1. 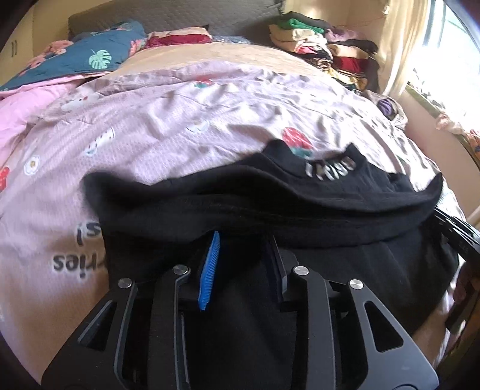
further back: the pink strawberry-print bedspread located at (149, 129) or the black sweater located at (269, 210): pink strawberry-print bedspread
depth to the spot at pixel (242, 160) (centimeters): 18.8
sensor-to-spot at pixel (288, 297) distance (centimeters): 6.6
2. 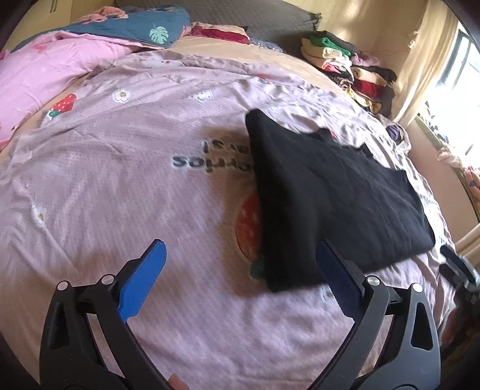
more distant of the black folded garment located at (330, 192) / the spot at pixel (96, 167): black folded garment located at (330, 192)
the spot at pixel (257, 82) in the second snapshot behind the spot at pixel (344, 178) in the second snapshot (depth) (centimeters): 19.1
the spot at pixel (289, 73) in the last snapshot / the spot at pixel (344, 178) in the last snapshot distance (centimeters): 44.6
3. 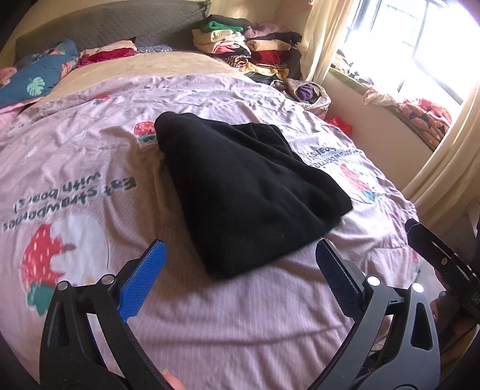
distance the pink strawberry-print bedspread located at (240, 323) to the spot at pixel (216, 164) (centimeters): 15.7
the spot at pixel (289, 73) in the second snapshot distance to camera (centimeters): 49.5
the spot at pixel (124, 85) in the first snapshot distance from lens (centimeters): 28.4
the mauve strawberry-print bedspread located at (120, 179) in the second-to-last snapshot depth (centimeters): 16.0
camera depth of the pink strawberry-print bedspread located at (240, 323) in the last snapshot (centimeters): 13.6
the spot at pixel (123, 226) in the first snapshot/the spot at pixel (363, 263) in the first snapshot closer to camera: spot at pixel (123, 226) in the first snapshot
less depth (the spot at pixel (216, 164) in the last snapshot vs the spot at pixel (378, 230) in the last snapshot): spot at pixel (216, 164) in the last snapshot
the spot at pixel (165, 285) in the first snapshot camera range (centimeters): 6.7
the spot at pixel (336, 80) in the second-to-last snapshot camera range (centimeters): 122.0
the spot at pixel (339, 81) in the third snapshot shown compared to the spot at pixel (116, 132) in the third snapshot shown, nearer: spot at pixel (116, 132) in the third snapshot shown
